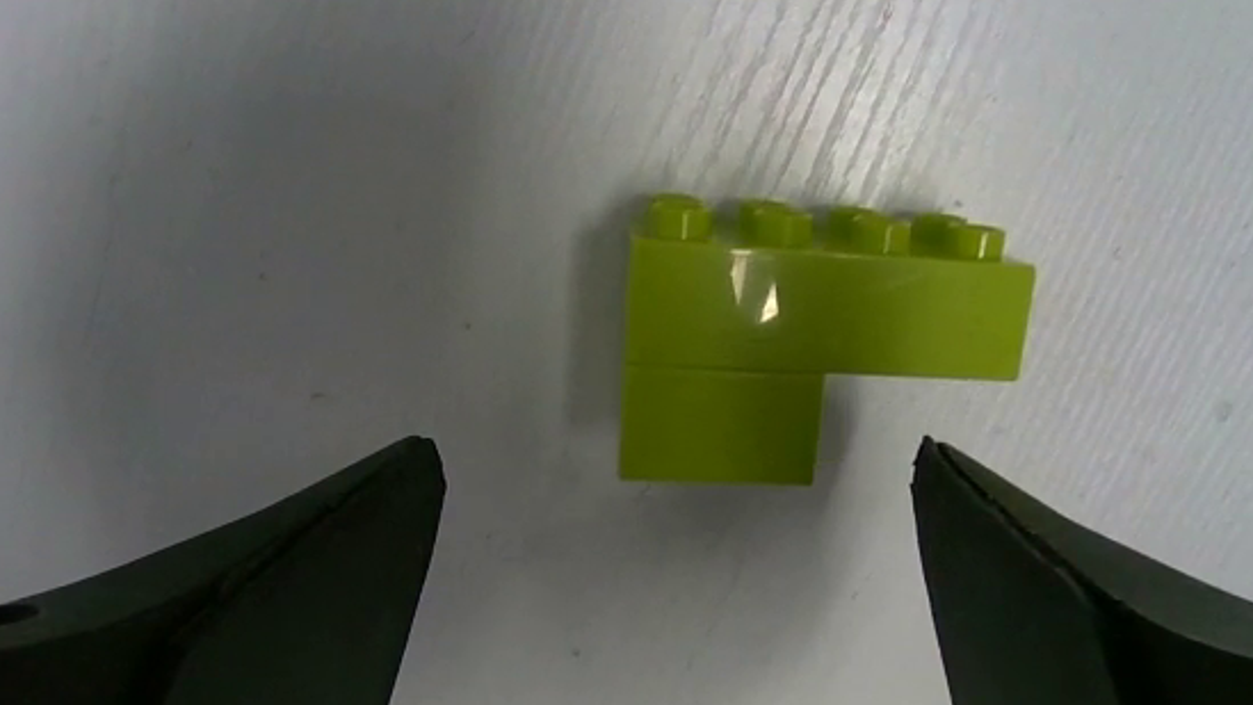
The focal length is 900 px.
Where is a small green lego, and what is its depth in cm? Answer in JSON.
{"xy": [770, 302], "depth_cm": 13.6}
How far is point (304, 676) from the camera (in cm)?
10.3
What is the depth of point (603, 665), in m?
0.186
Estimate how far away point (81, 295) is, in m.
0.154
